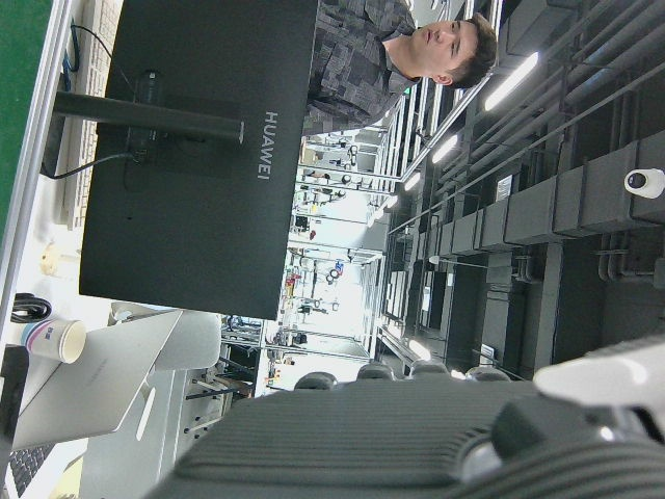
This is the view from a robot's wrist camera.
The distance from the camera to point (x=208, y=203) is 28.9 inches.
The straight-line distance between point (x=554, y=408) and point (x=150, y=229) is 28.9 inches.
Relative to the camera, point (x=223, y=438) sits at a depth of 3.7 inches.
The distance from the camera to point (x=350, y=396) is 4.3 inches.
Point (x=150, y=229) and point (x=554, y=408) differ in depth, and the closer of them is point (x=554, y=408).
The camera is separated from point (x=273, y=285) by 28.9 inches.
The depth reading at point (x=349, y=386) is 4.5 inches.
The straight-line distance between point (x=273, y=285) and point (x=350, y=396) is 24.9 inches.
